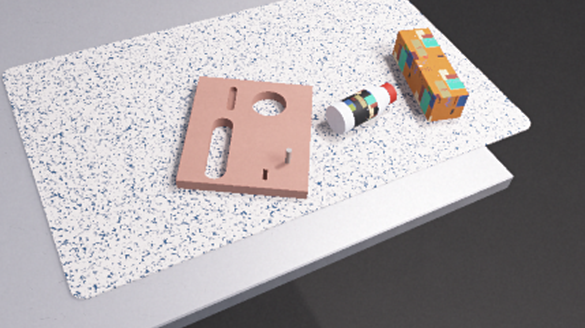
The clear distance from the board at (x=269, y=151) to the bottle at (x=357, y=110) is 1.9 cm.
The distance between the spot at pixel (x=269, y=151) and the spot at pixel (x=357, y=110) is 13.2 cm.
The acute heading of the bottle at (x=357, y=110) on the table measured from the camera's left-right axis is 37°.
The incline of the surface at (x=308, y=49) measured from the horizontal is 0°.
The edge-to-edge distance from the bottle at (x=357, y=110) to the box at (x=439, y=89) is 3.9 cm.
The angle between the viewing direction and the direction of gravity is 40°.
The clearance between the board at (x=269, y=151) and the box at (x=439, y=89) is 14.6 cm.
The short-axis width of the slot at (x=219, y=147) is 2.7 cm.
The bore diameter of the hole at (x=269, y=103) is 4.8 cm.
